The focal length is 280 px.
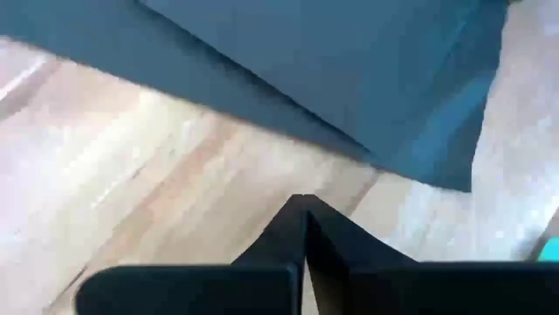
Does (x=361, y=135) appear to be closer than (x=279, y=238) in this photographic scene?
No

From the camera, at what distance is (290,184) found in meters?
0.125

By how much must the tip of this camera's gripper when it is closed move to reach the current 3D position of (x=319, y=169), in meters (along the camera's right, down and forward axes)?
(0.006, -0.015, 0.014)

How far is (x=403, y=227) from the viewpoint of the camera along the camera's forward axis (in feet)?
0.402

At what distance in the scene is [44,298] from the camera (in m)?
0.113

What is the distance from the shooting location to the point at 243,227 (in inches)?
4.77

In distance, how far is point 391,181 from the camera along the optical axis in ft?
0.414

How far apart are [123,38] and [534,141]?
19.9cm

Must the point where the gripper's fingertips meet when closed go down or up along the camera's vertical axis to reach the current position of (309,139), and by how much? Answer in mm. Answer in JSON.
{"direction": "up", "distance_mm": 28}

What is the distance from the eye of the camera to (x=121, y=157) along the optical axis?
0.124 meters

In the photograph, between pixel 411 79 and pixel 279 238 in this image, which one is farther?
pixel 411 79

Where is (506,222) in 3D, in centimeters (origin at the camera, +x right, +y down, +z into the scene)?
(10.0, 2.8, 12.4)

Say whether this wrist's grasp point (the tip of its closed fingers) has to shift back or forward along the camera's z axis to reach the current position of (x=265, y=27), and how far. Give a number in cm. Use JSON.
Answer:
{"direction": "forward", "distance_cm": 2.2}

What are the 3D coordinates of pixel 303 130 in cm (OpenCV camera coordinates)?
(1.0, -1.3, 12.6)

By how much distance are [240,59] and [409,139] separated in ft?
0.280

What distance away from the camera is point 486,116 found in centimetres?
13.3

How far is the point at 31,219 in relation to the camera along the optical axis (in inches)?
4.67

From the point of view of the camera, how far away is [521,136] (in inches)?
5.18

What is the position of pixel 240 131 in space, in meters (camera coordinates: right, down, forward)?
(-0.018, -0.013, 0.126)

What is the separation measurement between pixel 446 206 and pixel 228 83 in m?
0.112

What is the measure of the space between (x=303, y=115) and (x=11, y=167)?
0.425 feet

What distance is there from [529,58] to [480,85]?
0.031 m

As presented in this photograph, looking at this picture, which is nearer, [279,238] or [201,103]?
[279,238]

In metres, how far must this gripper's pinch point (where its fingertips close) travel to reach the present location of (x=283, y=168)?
0.023
